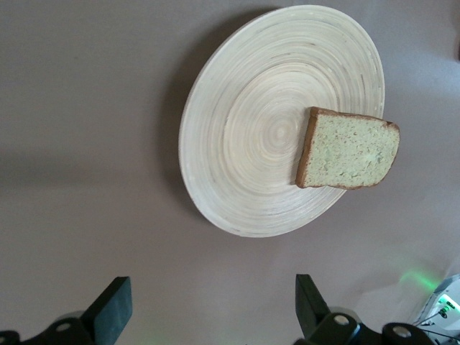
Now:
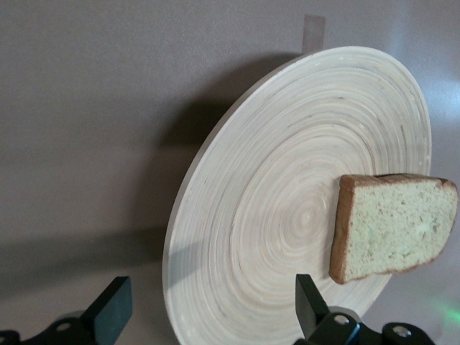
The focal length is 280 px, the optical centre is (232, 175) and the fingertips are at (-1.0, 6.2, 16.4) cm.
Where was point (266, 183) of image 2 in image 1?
[253, 97]
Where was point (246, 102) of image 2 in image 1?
[241, 31]
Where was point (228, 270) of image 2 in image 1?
[220, 151]
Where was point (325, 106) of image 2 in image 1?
[300, 48]
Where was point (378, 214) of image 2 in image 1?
[334, 139]
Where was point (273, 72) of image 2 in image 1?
[259, 16]
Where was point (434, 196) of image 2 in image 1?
[380, 133]
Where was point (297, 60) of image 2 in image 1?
[276, 9]
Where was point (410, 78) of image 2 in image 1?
[367, 37]
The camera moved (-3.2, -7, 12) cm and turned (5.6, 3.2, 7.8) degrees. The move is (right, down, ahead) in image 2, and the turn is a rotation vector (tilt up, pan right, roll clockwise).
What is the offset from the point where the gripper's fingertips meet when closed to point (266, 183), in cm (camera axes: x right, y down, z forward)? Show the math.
Match in image 1: (253, 97)
Lens distortion: small
With the camera's turn undone = (253, 97) rotated by (-5.6, -3.2, -7.8) degrees = (228, 125)
Shift in y = 125 - 183 = -58 px
Pixels from centre = 125 - 175 = -50 px
Depth = (focal length · move down - pixels from centre · move ahead) / shift = (280 · (-7) - (-50) · 12) / (-58) = (-1960 - (-600)) / (-58) = -1360 / (-58) = 23.4 cm
Right of the camera = (x - centre x) · depth / focal length = (266 - 232) · 23.4 / 280 = 2.8 cm
Down from the camera = (y - centre y) · depth / focal length = (183 - 175) · 23.4 / 280 = 0.7 cm
Offset = (right, down, depth) - fingertips = (2.8, 0.7, 23.4) - (-1.0, 6.2, 16.4) = (3.8, -5.5, 7.0) cm
Between the fingers? no
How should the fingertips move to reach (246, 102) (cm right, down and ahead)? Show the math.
Match in image 1: (241, 31)
Lens distortion: small
With the camera's turn undone = (241, 31) rotated by (-5.6, -3.2, -7.8) degrees = (208, 65)
Shift in x = 208 - 246 = -38 px
Pixels from centre = 208 - 232 = -24 px
Depth = (focal length · move right - pixels from centre · move ahead) / shift = (280 · (-3.2) - (-24) · 12) / (-38) = (-896 - (-288)) / (-38) = -608 / (-38) = 16.0 cm
Right of the camera = (x - centre x) · depth / focal length = (246 - 232) · 16.0 / 280 = 0.8 cm
Down from the camera = (y - centre y) · depth / focal length = (102 - 175) · 16.0 / 280 = -4.2 cm
Offset = (right, down, depth) - fingertips = (0.8, -4.2, 16.0) - (-1.0, 6.2, 16.4) = (1.8, -10.4, -0.4) cm
Between the fingers? no
